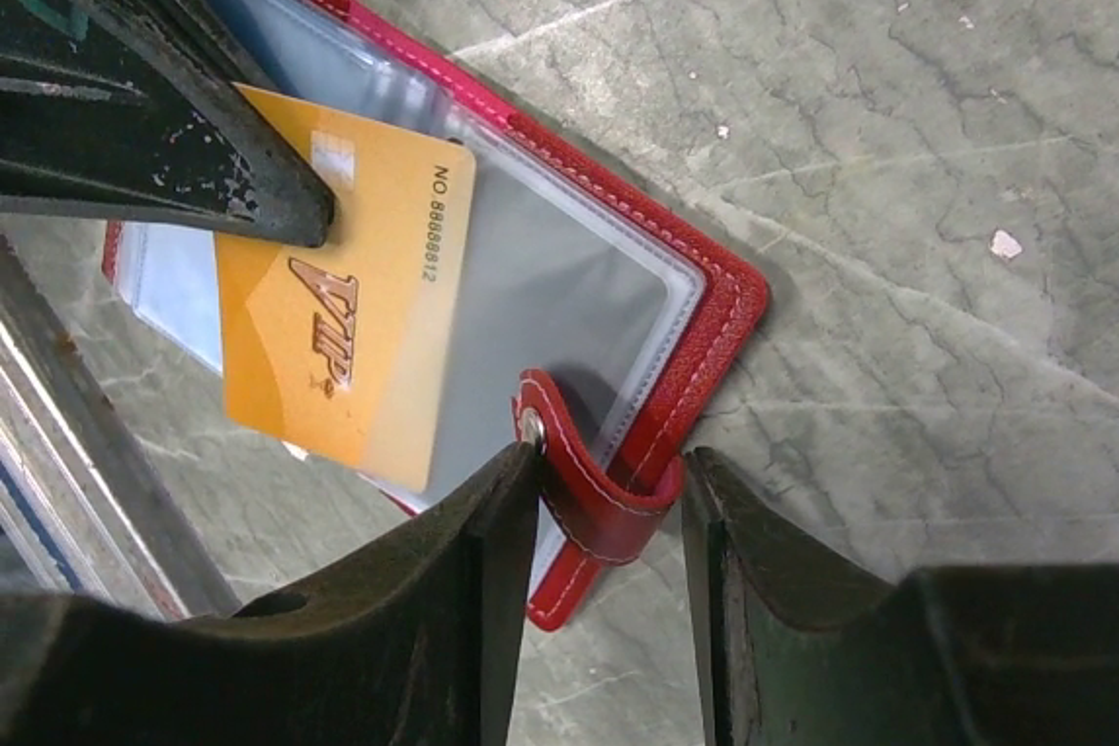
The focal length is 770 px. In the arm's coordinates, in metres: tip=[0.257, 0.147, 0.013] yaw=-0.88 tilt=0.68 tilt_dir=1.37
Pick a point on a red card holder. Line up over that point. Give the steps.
Red card holder: at (610, 512)
Going straight down, the gripper lands at: (623, 452)
Offset right in the picture ≈ 0.003 m
Offset up in the picture ≈ -0.008 m
Picture right, in the arm's axes = (cos(yaw), sin(yaw)) = (cos(-0.88), sin(-0.88)) = (0.637, -0.771)
Picture up, in the arm's axes = (-sin(yaw), cos(yaw)) = (0.771, 0.637)
Move = offset right * picture right + offset up * picture up = 0.003 * (0.637, -0.771) + (-0.008) * (0.771, 0.637) = (-0.004, -0.007) m
New position = tip + move = (0.257, 0.147) + (-0.004, -0.007) = (0.253, 0.140) m
Length of the move = sqrt((-0.004)^2 + (-0.007)^2) = 0.008 m
Lined up before moving (within 0.02 m)? 0.008 < 0.02, so yes
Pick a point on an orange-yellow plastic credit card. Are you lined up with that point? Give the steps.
Orange-yellow plastic credit card: at (336, 331)
Going straight down, the gripper lands at: (623, 452)
Offset right in the picture ≈ -0.067 m
Offset up in the picture ≈ 0.016 m
Picture right, in the arm's axes = (cos(yaw), sin(yaw)) = (cos(-0.88), sin(-0.88)) = (0.637, -0.771)
Picture up, in the arm's axes = (-sin(yaw), cos(yaw)) = (0.771, 0.637)
Move = offset right * picture right + offset up * picture up = -0.067 * (0.637, -0.771) + 0.016 * (0.771, 0.637) = (-0.030, 0.062) m
New position = tip + move = (0.257, 0.147) + (-0.030, 0.062) = (0.227, 0.209) m
Length of the move = sqrt((-0.030)^2 + 0.062^2) = 0.069 m
Lined up (within 0.02 m)? 0.069 >= 0.02, so no
